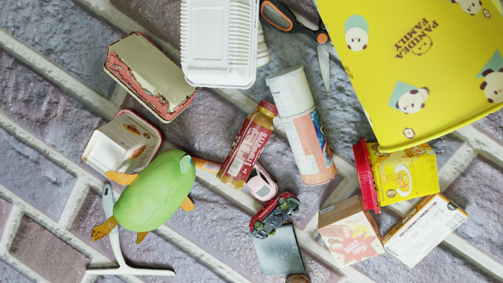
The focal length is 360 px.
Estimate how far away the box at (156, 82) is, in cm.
68.0
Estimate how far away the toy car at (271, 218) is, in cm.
73.9
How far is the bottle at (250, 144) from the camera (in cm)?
69.0
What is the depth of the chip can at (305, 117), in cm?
66.1
